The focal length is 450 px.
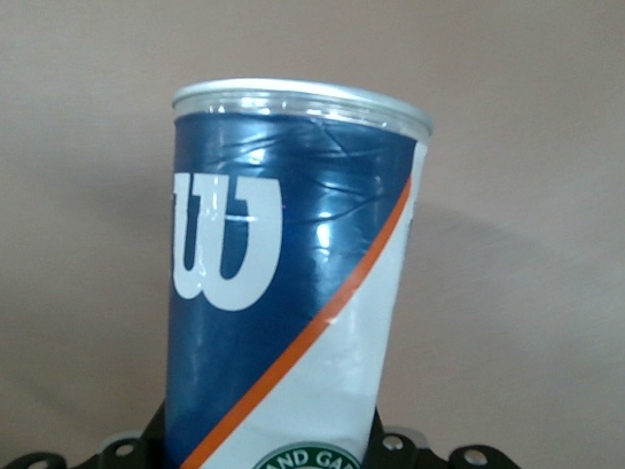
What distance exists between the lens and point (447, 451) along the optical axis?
9.60 inches

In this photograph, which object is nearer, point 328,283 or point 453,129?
point 328,283

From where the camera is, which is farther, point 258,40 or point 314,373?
point 258,40

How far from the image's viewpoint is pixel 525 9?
0.23 metres

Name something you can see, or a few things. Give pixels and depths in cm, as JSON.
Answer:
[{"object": "can", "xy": [287, 296], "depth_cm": 8.8}]

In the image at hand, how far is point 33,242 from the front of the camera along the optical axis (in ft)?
0.85

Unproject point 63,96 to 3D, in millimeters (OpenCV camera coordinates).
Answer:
(-145, -80, 254)

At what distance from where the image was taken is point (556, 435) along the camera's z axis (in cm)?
23.9

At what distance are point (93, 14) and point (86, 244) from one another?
0.436 feet

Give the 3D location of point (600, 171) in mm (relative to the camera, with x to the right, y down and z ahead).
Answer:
(149, -33, 233)

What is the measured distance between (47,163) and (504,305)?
27.1cm

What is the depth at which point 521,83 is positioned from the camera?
235 millimetres

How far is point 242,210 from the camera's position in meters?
0.09

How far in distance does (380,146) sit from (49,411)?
0.27 meters

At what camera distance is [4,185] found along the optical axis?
0.26 m

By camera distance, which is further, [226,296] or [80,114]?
[80,114]

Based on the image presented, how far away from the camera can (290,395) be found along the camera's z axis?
9.1cm

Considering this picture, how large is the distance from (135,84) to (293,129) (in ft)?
0.67
